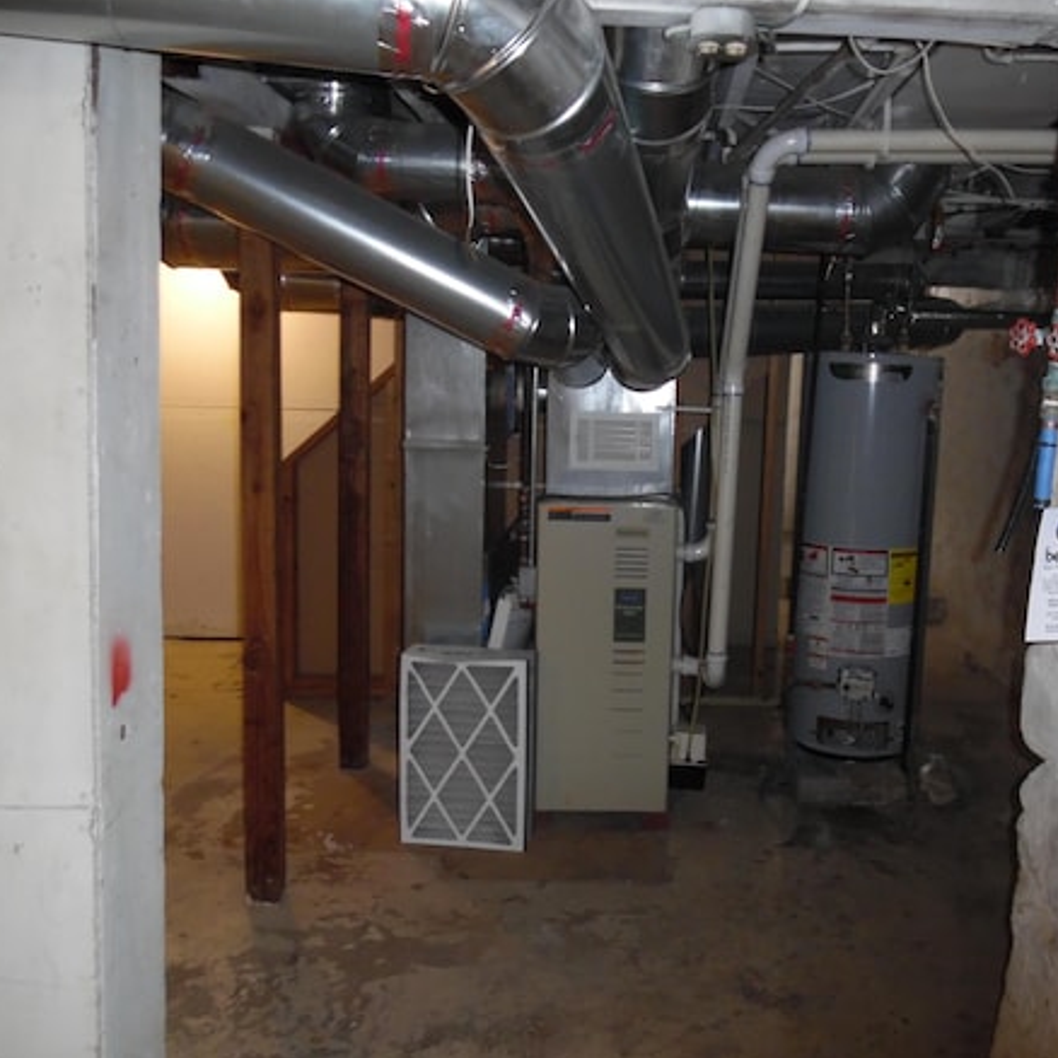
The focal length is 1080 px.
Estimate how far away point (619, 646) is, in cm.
369.0
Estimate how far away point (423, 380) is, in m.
3.692
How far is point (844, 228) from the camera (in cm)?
291.4
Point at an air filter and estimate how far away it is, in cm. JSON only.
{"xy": [464, 747], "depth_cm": 352.8}
